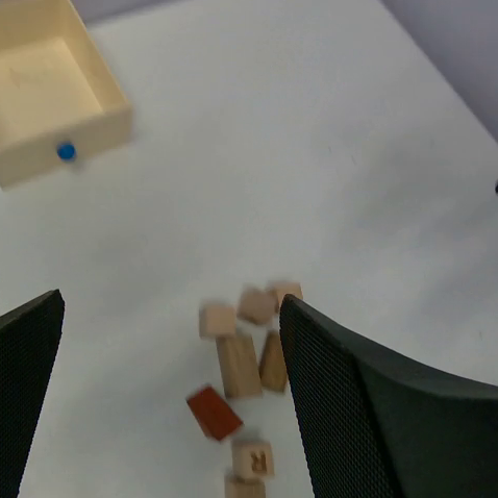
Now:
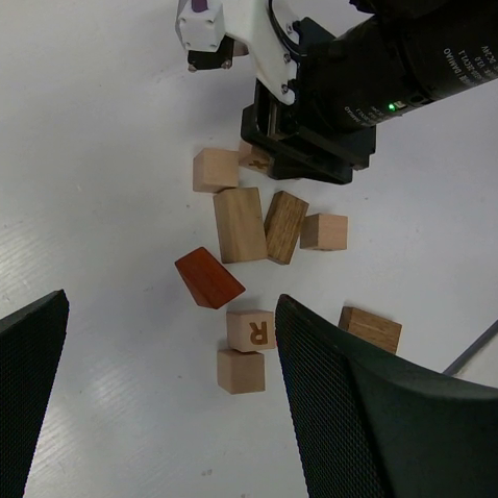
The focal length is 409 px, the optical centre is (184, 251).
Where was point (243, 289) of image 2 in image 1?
[242, 422]
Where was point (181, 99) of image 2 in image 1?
[188, 264]
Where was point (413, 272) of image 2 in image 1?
hidden
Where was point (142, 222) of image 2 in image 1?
[158, 365]
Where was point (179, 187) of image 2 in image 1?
[188, 334]
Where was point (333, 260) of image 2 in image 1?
hidden
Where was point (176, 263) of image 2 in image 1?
[188, 401]
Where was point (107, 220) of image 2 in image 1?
[130, 365]
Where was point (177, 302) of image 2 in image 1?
[188, 434]
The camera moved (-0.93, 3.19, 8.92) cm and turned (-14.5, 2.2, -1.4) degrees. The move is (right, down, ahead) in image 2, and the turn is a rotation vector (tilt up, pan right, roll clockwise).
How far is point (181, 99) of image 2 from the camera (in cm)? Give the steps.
In image 1: (188, 264)
Lens distortion: small
Corrected for the turn = (188, 264) rotated by (14.5, -2.2, 1.4) degrees = (173, 159)
Parallax in y = 159 - 99 = 60 px
Pixels from centre = 159 - 251 = -92 px
Depth = (focal length × move down - pixels from centre × move ahead) / parallax = (409 × 3.19 - (-92) × 8.92) / 60 = (1304.71 - (-820.64)) / 60 = 2125.35 / 60 = 35.4 cm
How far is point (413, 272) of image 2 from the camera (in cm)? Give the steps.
In image 1: hidden, so can't triangulate
Estimated depth ≈ 41.1 cm
